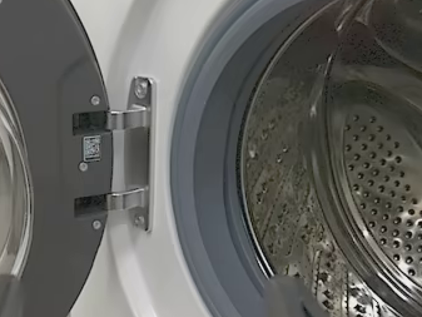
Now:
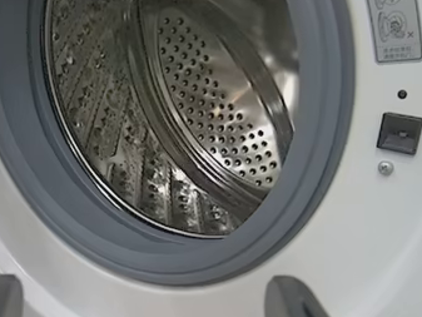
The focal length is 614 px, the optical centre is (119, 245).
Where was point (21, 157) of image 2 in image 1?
[209, 263]
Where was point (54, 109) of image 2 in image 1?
[242, 208]
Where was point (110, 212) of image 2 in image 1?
out of view
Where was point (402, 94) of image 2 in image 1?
out of view
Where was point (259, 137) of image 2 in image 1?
out of view
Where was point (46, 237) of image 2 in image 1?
out of view
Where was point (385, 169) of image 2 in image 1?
out of view
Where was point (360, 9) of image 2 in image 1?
out of view
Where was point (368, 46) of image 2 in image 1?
out of view
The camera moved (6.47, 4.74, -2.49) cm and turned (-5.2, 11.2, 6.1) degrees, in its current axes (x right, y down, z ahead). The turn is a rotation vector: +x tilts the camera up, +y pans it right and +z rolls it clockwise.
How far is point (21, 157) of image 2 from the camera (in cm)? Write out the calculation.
In image 1: (209, 263)
Lens distortion: small
With the camera's turn undone = (209, 263) rotated by (5.2, -11.2, -6.1) degrees = (87, 204)
Parallax in x = 87 - 21 = 66 px
Pixels from centre = 87 - 119 = -32 px
Depth = (focal length * move right - pixels from centre * move ahead) / parallax = (614 * 6.47 - (-32) * (-2.49)) / 66 = (3972.58 - 79.68) / 66 = 3892.9 / 66 = 59.0 cm
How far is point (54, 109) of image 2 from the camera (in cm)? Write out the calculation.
In image 1: (242, 208)
Lens distortion: small
With the camera's turn undone = (242, 208) rotated by (5.2, -11.2, -6.1) degrees = (114, 146)
Parallax in x = 114 - 54 = 60 px
Pixels from centre = 114 - 119 = -5 px
Depth = (focal length * move right - pixels from centre * move ahead) / parallax = (614 * 6.47 - (-5) * (-2.49)) / 60 = (3972.58 - 12.45) / 60 = 3960.13 / 60 = 66.0 cm
